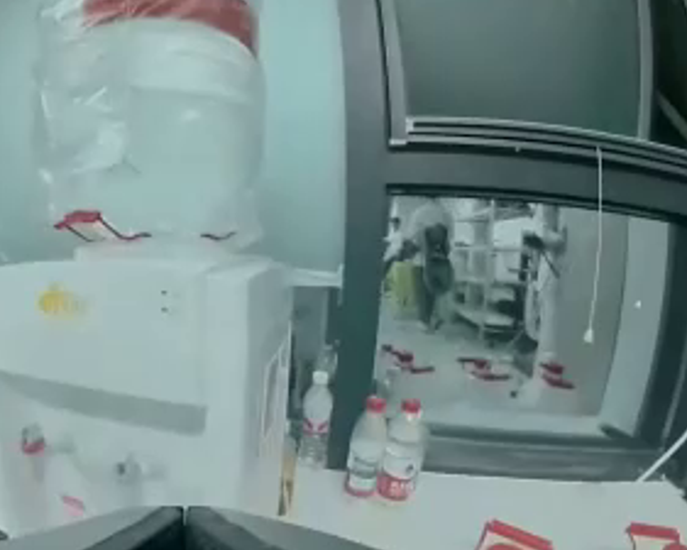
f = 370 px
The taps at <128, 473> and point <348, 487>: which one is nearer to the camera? taps at <128, 473>
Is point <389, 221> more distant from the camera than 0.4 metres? yes
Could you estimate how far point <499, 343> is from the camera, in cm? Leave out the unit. 86.8
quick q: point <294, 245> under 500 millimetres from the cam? no
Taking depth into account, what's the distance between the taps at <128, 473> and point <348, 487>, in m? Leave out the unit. 0.489
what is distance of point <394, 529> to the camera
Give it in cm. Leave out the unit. 62.3
